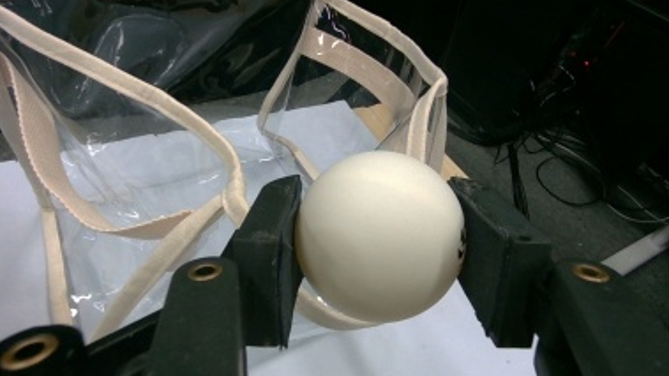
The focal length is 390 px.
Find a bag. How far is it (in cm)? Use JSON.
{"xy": [180, 89], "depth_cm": 31.6}
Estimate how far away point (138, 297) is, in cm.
18.0
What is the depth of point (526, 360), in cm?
32.3
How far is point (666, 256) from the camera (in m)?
1.352
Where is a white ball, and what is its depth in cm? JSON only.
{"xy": [378, 240], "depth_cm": 7.8}
